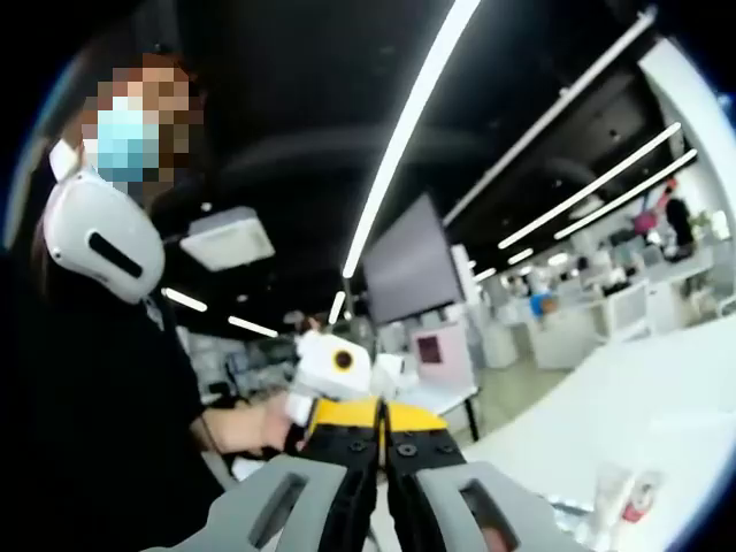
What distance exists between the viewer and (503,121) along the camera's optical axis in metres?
1.977

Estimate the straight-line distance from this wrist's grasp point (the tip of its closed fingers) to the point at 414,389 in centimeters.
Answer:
88.5

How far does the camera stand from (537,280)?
3561 millimetres

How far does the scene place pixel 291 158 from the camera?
1868 mm

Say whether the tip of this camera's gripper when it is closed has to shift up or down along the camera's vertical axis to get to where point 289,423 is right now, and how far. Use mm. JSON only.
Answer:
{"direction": "down", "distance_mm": 96}

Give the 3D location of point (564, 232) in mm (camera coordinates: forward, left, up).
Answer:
(4245, -4078, 1238)

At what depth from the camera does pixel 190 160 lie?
1.353m

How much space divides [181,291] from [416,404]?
4.470 metres

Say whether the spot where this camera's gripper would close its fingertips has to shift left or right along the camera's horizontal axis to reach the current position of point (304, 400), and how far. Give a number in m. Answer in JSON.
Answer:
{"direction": "left", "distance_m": 0.069}

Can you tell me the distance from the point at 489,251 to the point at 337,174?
406.9 cm

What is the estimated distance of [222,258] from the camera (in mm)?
2420

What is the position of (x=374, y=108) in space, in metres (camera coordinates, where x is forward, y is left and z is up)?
(1.632, 0.063, 1.498)

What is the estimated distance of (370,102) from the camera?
61.74 inches

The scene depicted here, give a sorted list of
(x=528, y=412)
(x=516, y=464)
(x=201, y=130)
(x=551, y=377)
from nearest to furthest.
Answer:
(x=516, y=464)
(x=528, y=412)
(x=201, y=130)
(x=551, y=377)

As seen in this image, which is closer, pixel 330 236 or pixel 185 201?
pixel 185 201

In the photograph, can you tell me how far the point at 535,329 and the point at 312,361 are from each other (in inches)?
115.44

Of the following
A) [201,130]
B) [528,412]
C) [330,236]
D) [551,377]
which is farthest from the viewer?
[330,236]

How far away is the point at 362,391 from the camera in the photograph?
234 mm

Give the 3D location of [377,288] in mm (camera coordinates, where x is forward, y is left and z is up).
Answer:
(1096, 18, 0)

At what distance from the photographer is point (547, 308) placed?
2440mm

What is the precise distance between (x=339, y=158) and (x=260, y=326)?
4.550 meters

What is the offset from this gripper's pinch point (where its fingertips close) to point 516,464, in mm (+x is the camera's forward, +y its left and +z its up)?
(267, -306, -358)

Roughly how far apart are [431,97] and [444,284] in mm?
1973

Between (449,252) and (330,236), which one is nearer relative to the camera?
(449,252)

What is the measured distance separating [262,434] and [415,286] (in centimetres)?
65.5

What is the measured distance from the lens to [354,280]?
4901 millimetres

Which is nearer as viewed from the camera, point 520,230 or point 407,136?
point 407,136
